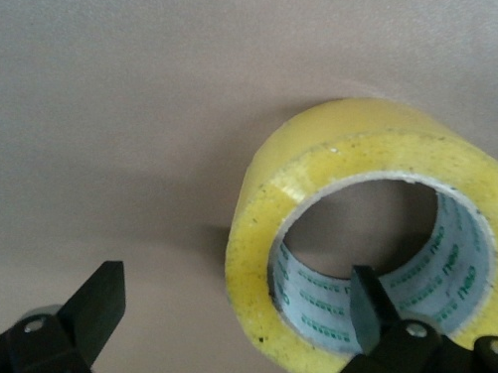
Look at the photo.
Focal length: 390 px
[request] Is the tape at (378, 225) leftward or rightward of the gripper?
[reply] Right.
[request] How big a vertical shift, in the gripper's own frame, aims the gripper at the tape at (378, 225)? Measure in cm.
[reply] Up 2.1 cm.
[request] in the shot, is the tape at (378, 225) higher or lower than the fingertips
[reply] Higher.
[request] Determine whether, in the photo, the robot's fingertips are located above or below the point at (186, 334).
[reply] Above.
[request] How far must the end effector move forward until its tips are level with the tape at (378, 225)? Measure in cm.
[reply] 1.8 cm.
